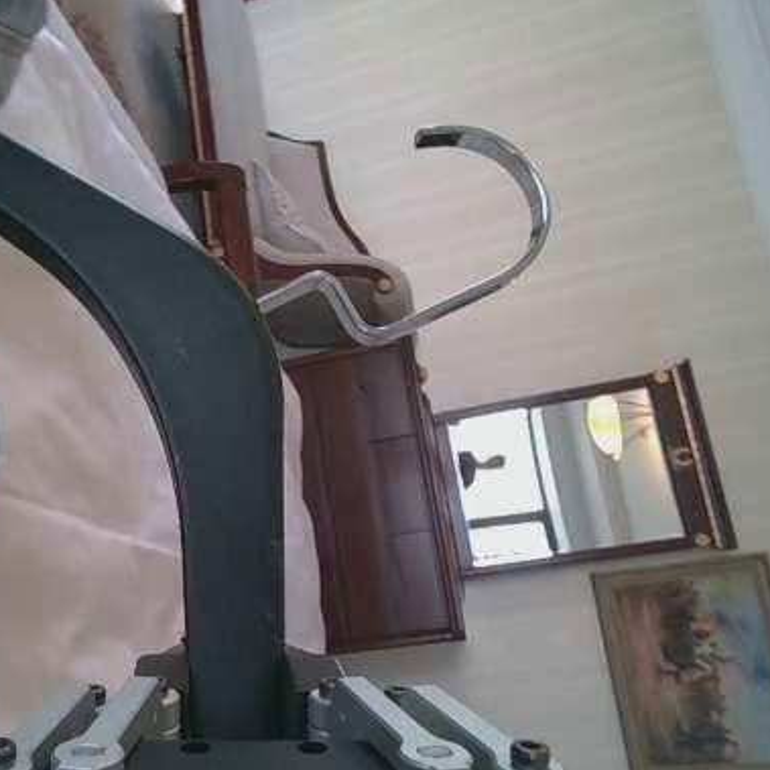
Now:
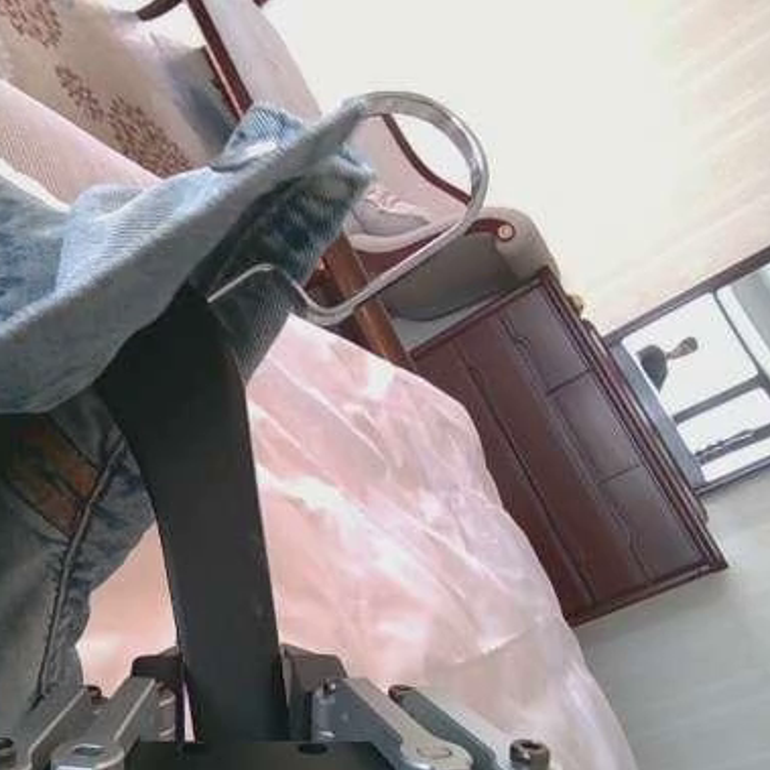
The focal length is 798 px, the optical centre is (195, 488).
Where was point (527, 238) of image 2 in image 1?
[401, 298]
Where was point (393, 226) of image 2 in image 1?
[292, 243]
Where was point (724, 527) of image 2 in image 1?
[472, 609]
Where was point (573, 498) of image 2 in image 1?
[362, 542]
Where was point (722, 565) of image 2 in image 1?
[462, 637]
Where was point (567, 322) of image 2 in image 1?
[409, 387]
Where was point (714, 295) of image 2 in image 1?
[527, 412]
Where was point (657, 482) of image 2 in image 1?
[435, 551]
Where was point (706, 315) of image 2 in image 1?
[516, 428]
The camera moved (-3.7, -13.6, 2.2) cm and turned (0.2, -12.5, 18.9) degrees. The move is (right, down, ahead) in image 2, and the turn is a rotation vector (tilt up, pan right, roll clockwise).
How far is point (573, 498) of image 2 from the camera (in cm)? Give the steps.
Match in image 1: (362, 542)
Lens distortion: small
With the camera's turn undone = (362, 542) rotated by (-0.2, 12.5, -18.9) degrees = (562, 458)
Shift in y = 458 - 498 = -40 px
Pixels from centre = 458 - 488 = -30 px
Depth = (focal length × move down - pixels from centre × move ahead) / shift = (798 × (-13.6) - (-30) × 2.2) / (-40) = (-10852.8 - (-66)) / (-40) = -10786.8 / (-40) = 269.7 cm
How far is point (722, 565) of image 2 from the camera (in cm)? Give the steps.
Match in image 1: (462, 637)
Lens distortion: small
With the camera's turn undone = (462, 637) rotated by (-0.2, 12.5, -18.9) degrees = (712, 521)
Shift in y = 521 - 565 = -44 px
Pixels from centre = 521 - 488 = 33 px
Depth = (focal length × move down - pixels from centre × move ahead) / shift = (798 × (-13.6) - 33 × 2.2) / (-44) = (-10852.8 - 72.6) / (-44) = -10925.4 / (-44) = 248.3 cm
